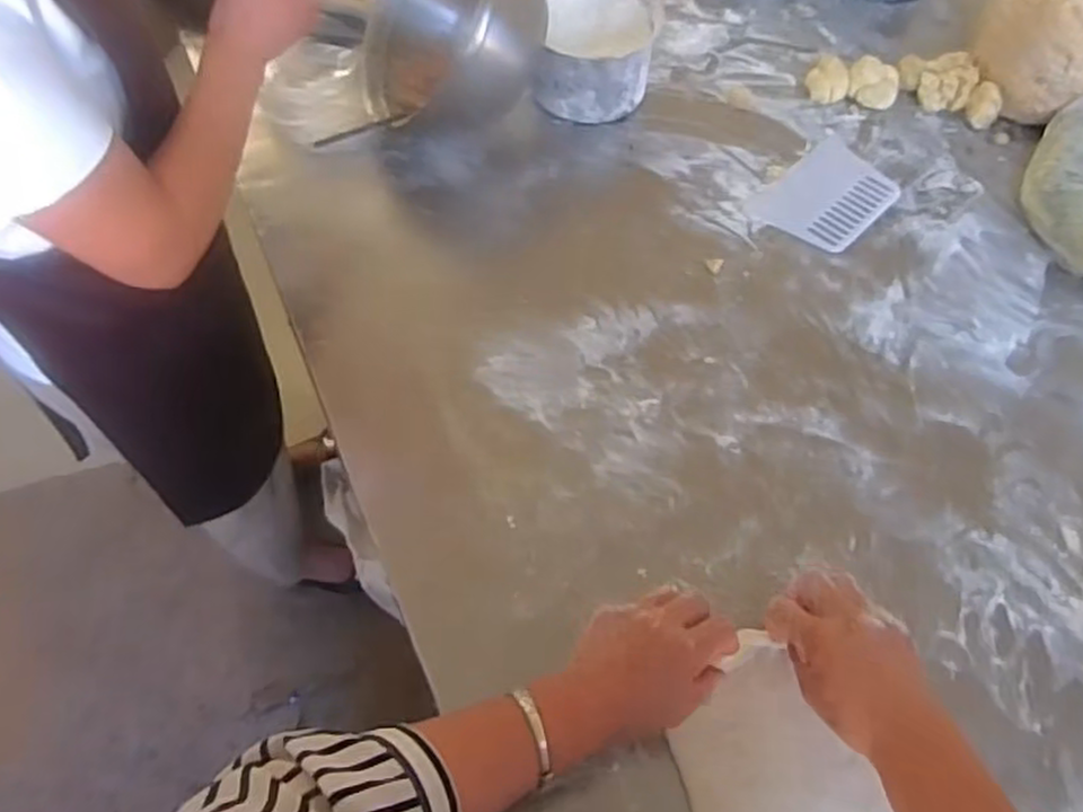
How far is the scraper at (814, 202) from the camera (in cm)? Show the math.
Endpoints: (756, 223), (841, 139)
Real span ≈ 13.0 cm
Apparent span = √((841 - 756)² + (223 - 139)²) = 120 px
Focal length ≈ 800 px
Depth = focal length × real span / apparent span = 800 × 13.0 / 120 = 86.7 cm
